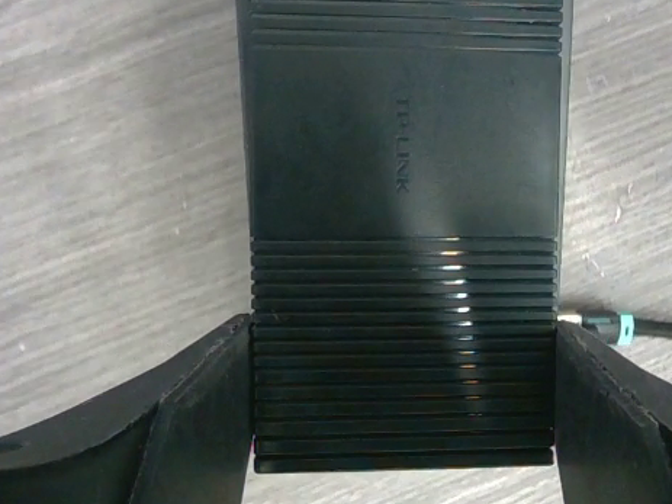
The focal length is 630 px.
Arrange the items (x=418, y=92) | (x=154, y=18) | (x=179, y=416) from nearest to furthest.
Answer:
(x=179, y=416) < (x=418, y=92) < (x=154, y=18)

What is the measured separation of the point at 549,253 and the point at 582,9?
0.407ft

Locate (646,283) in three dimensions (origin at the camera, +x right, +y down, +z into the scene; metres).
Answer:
(0.120, 0.012, 0.230)

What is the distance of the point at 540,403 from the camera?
129 mm

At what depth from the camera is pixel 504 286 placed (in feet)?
0.410

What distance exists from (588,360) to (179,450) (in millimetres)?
71

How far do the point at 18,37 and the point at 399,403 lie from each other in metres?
0.159

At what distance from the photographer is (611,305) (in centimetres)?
23.1

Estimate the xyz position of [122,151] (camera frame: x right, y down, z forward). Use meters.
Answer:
(-0.067, -0.032, 0.208)

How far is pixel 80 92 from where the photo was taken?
203 millimetres

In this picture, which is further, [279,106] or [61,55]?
[61,55]

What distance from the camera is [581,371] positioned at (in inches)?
4.26

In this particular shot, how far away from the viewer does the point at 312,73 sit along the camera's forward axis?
119 mm

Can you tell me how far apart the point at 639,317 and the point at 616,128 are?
7.4cm

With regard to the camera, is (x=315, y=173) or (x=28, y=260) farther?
(x=28, y=260)

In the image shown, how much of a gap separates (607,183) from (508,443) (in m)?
0.128

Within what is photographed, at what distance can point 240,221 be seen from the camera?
0.215m

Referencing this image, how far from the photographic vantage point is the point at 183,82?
20.4 cm

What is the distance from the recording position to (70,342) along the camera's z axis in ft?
0.723

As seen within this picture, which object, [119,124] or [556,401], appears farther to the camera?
[119,124]

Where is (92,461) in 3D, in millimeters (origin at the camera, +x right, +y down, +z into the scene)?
(-26, 23, 72)

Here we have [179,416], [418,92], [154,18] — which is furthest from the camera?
[154,18]

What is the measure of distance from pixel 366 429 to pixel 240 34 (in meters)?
0.083
